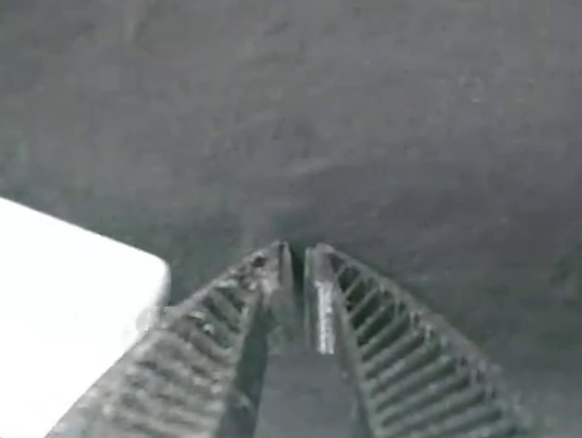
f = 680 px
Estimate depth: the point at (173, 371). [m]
The camera is 0.096m from the point at (173, 371).

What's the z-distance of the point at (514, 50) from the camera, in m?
That's 0.106m.

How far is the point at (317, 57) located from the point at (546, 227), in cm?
About 5.0cm, straight-line.

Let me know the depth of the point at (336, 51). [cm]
The point at (336, 51) sits about 10.9cm away.

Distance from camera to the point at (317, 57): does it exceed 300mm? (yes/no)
No.

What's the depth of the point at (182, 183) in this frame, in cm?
It's roughly 12.2cm from the lens.

